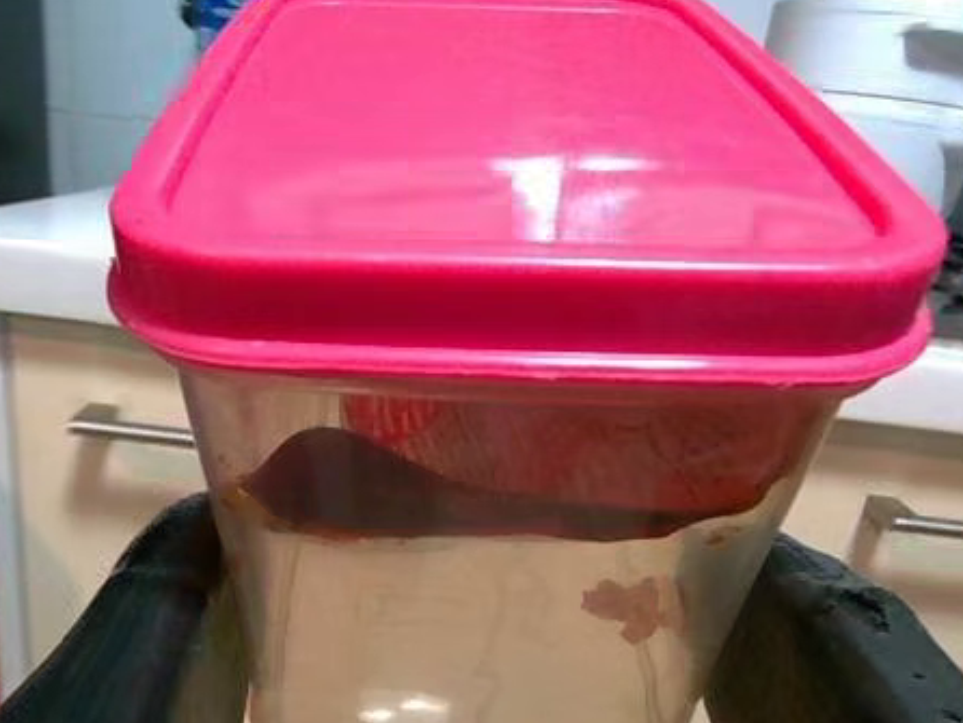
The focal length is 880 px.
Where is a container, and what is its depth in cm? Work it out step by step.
Location: (517, 309)
Edge pixels: (177, 366), (864, 386)
Size in pixels = √((864 − 177)² + (386 − 366)²) = 687 px
True size ≈ 4.8 cm
Distance from the camera = focal length × true size / size in pixels = 880 × 4.8 / 687 = 6.1 cm
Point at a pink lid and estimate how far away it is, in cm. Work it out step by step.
Location: (404, 178)
Edge pixels: (133, 169), (910, 191)
Size in pixels = √((910 − 133)² + (191 − 169)²) = 777 px
True size ≈ 5.9 cm
Distance from the camera = focal length × true size / size in pixels = 880 × 5.9 / 777 = 6.7 cm
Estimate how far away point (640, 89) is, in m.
0.087
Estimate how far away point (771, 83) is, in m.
0.085
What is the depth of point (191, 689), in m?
0.070
